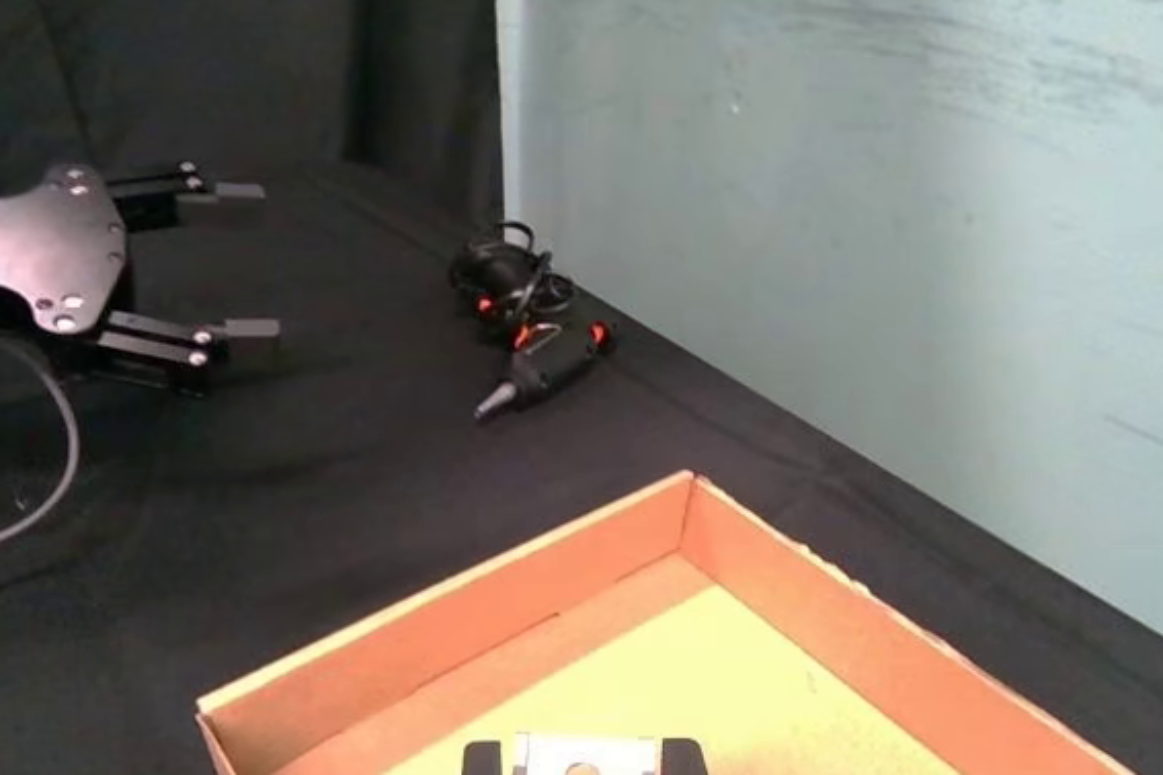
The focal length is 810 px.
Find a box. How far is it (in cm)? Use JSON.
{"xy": [661, 616], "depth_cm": 31.7}
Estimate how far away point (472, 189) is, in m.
0.988
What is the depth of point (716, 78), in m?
0.756
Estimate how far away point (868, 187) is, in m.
0.664
